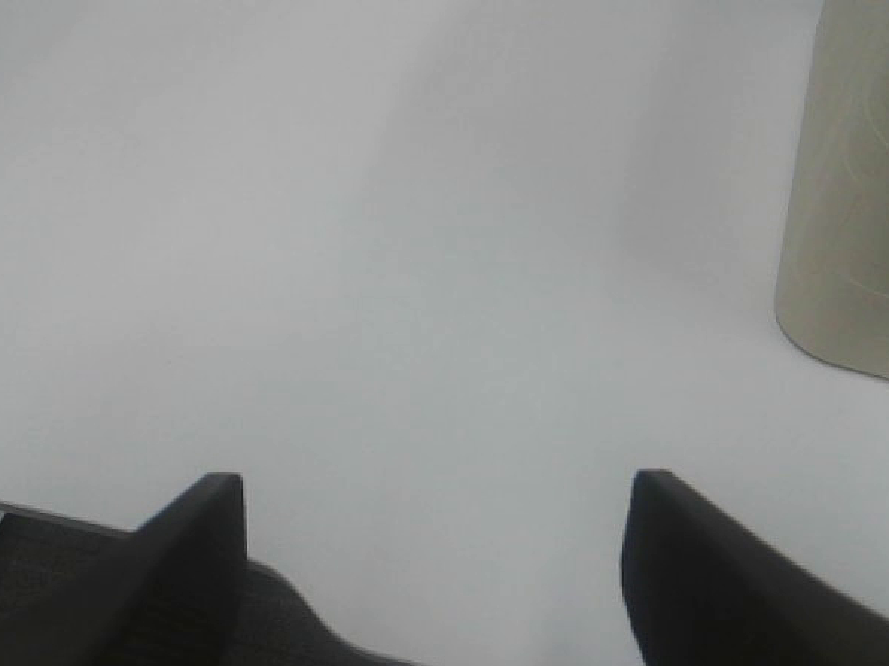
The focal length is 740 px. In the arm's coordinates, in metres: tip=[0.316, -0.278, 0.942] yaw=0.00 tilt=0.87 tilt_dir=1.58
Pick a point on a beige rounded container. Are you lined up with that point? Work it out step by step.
Beige rounded container: pixel (858, 195)
Where the gripper would land if lowered vertically: (427, 658)
Error right in the image ≈ 0.168 m
Error up in the image ≈ 0.154 m
Image right, in the arm's axes = (cos(yaw), sin(yaw)) = (cos(0.00), sin(0.00)) = (1.000, 0.000)
Image up, in the arm's axes = (-sin(yaw), cos(yaw)) = (0.000, 1.000)
Move = error right * image right + error up * image up = 0.168 * (1.000, 0.000) + 0.154 * (0.000, 1.000) = (0.168, 0.154) m
Target = tip + move = (0.316, -0.278) + (0.168, 0.154) = (0.484, -0.124) m
Length of the move = sqrt(0.168^2 + 0.154^2) = 0.228 m
Lined up (within 0.02 m)? 0.228 >= 0.02, so no
